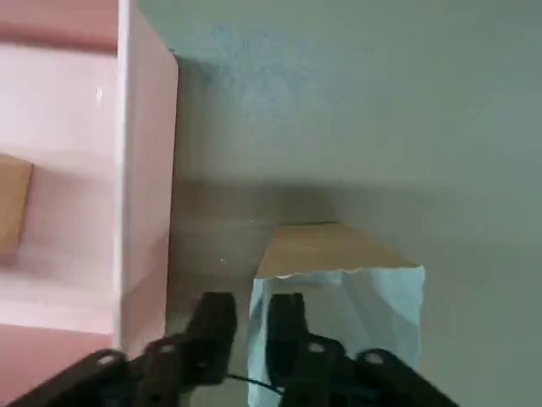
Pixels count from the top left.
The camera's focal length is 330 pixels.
Is pixel (129, 193) located more distant from the camera compared to pixel (495, 96)?
No.

whether pixel (426, 302) is farther from the viewer than pixel (471, 36)
Yes.

How far does pixel (348, 196) lie from the point of view of this shot?
9.6 inches.

Please tell me the depth of pixel (395, 250) as seen from the camera.
9.9 inches.

How much distance separates the camera from pixel (489, 239)?
9.9 inches.

